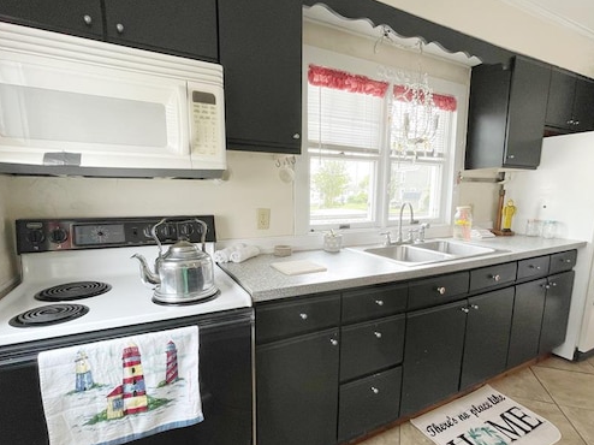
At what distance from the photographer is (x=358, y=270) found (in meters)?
1.53

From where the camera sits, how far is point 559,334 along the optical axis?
7.86 feet

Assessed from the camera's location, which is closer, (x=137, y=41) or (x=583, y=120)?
(x=137, y=41)

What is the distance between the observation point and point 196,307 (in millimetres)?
1061

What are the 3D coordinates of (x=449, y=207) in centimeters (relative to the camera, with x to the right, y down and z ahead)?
(128, -11, 266)

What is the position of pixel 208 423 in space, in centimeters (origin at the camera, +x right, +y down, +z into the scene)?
(-31, 72, 107)

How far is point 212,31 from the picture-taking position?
1.35 metres

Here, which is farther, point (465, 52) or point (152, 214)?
point (465, 52)

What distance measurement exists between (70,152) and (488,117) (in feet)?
8.93

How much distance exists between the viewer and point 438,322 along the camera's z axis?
5.52 ft

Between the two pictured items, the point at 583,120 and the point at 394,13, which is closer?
the point at 394,13

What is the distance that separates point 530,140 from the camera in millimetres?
2518

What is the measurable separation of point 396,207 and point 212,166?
1.61m

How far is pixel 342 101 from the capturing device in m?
2.18

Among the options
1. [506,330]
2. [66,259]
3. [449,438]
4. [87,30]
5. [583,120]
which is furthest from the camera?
[583,120]

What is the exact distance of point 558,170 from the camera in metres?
2.53

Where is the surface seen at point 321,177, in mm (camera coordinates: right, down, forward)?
(167, -291, 2150)

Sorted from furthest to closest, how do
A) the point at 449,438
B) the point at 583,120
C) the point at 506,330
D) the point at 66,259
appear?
the point at 583,120
the point at 506,330
the point at 449,438
the point at 66,259

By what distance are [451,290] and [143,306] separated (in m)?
1.53

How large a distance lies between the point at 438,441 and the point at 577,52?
3205 millimetres

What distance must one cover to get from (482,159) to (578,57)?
124 centimetres

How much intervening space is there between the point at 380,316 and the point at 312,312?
396 mm

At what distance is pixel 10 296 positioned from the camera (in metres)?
1.14
